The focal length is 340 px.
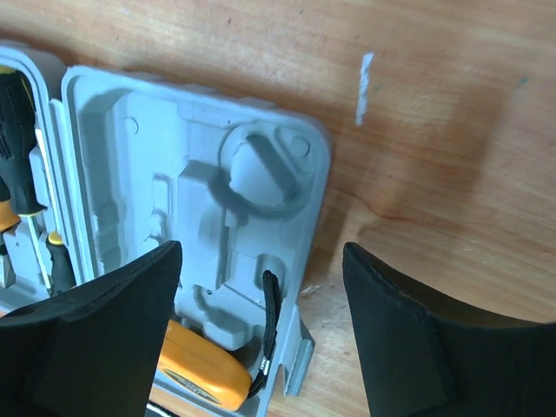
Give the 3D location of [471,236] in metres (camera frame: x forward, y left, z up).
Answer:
(0.136, -0.080, -0.012)

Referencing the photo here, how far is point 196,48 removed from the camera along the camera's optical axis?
5.56 inches

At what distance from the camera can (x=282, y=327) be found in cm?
16.4

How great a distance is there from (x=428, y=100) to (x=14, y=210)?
0.225 meters

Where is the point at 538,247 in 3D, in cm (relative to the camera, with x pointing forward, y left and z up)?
(12.9, -10.2, -1.6)

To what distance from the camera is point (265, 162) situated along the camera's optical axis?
0.139 m

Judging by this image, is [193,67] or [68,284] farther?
[68,284]

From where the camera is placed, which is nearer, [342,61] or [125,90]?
[342,61]

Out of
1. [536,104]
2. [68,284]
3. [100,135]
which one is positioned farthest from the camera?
[68,284]

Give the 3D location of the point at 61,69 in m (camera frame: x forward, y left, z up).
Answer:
(0.155, 0.100, 0.064)

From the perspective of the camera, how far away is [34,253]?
0.218m

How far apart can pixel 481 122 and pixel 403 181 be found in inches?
1.33

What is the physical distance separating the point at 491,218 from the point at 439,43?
6.9 centimetres

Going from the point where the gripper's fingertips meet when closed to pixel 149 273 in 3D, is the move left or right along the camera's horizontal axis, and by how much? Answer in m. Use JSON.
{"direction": "left", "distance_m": 0.035}

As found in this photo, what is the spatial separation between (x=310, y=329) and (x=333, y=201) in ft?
0.269

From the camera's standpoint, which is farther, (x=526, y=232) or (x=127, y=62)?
(x=127, y=62)

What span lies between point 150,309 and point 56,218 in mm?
121

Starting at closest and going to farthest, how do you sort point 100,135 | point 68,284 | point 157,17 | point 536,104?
point 536,104 < point 157,17 < point 100,135 < point 68,284

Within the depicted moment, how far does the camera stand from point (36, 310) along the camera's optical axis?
7.5 cm

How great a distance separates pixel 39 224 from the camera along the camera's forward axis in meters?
0.211

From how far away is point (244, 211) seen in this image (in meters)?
0.154

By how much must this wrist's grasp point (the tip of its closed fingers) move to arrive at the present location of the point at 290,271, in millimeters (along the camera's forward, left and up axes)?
(7, -13, -11)

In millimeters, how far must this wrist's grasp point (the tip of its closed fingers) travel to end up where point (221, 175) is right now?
38

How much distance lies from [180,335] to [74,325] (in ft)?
0.408

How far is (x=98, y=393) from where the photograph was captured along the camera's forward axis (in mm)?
80

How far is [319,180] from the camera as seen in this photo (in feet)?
0.415

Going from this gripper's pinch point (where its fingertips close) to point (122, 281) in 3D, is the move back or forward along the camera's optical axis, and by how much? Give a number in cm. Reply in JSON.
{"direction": "back", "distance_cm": 5.2}
